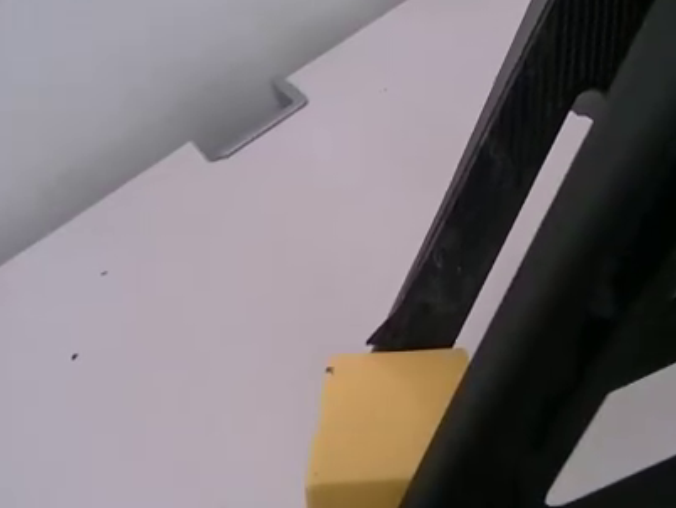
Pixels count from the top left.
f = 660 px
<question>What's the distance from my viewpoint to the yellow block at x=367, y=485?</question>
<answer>About 60 mm from the camera.</answer>
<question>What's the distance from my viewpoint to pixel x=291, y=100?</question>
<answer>About 394 mm from the camera.</answer>
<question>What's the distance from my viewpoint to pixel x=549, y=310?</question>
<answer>About 51 mm from the camera.</answer>
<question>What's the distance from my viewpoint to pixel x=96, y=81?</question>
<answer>About 377 mm from the camera.</answer>
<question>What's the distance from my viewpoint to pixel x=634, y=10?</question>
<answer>About 91 mm from the camera.</answer>
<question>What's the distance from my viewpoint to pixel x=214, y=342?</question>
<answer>About 306 mm from the camera.</answer>
